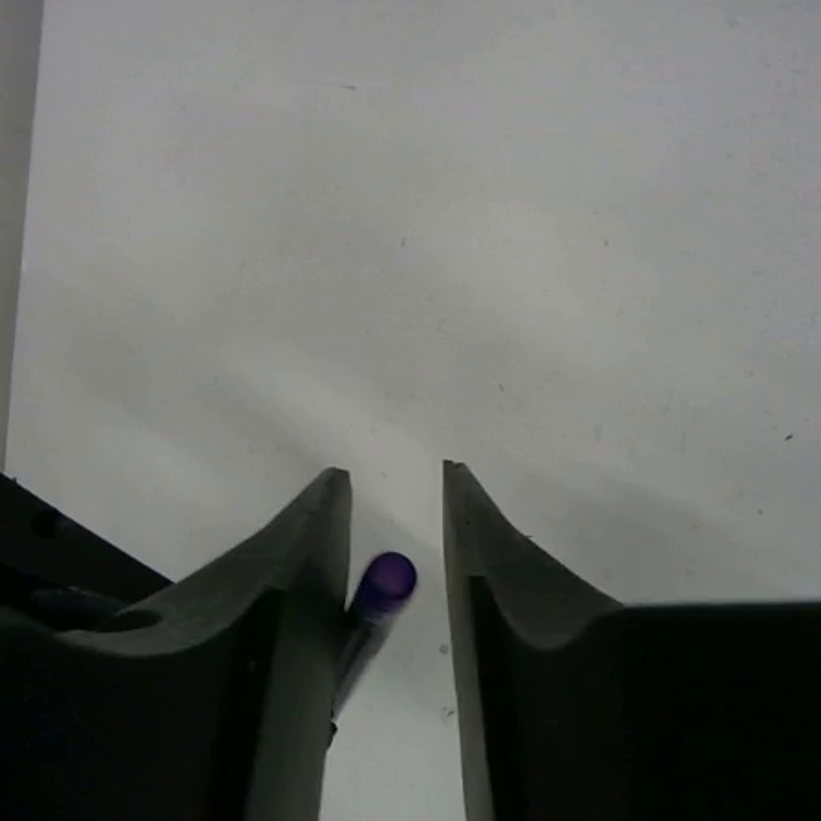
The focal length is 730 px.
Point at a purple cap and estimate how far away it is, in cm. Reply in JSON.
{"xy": [388, 584], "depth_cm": 12.3}
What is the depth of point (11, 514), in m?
0.170
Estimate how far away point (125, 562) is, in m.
0.176
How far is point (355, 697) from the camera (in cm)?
34.3
